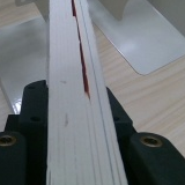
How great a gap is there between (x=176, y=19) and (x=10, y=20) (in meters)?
0.206

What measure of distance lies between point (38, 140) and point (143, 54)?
25.2 cm

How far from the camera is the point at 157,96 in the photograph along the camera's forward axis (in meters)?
0.288

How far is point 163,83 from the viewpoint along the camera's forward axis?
0.298 metres

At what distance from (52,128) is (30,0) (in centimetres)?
25.8

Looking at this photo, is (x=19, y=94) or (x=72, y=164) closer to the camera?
(x=72, y=164)

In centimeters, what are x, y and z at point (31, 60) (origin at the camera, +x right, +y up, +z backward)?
(-7.0, 3.7, -28.3)

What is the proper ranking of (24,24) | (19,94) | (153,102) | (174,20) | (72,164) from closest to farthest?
(72,164) → (19,94) → (153,102) → (24,24) → (174,20)

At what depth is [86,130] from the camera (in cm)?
7.5

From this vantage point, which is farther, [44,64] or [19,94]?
[44,64]

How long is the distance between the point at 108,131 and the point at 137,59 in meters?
0.241

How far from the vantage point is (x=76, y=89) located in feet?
0.277

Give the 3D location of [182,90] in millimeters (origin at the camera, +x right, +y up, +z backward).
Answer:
(95, 2, -297)

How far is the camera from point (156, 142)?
80 millimetres

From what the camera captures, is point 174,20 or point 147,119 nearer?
point 147,119

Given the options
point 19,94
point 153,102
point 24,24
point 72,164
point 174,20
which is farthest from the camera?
point 174,20

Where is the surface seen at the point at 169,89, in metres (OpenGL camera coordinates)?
(0.082, 0.003, -0.295)

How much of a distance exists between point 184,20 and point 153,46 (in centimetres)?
4.8

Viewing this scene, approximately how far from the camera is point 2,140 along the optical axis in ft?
0.239

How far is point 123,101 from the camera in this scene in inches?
10.96

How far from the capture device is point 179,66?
313 mm

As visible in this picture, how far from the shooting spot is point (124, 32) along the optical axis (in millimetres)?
324

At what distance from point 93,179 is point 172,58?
275mm
